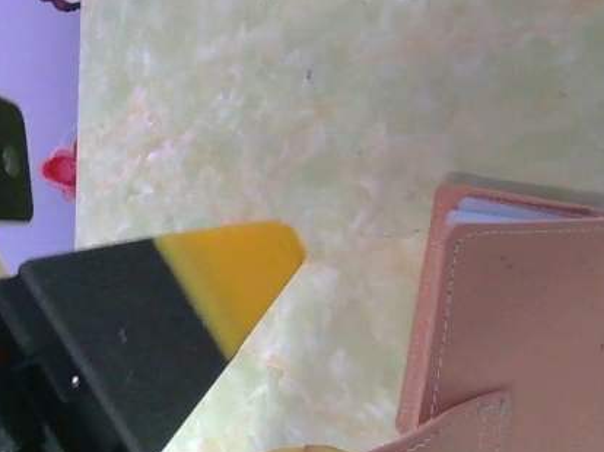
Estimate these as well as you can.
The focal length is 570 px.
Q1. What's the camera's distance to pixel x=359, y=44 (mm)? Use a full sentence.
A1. Along the camera's viewing axis, pixel x=359, y=44 is 259mm out.

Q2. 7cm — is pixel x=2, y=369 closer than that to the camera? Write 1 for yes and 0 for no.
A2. 0

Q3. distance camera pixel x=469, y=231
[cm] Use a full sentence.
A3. Pixel x=469, y=231 is at a depth of 13.1cm.

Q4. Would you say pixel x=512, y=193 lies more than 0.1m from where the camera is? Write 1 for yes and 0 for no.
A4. 1

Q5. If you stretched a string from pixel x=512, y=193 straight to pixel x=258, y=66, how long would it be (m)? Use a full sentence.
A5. Going straight from pixel x=512, y=193 to pixel x=258, y=66 covers 0.166m.

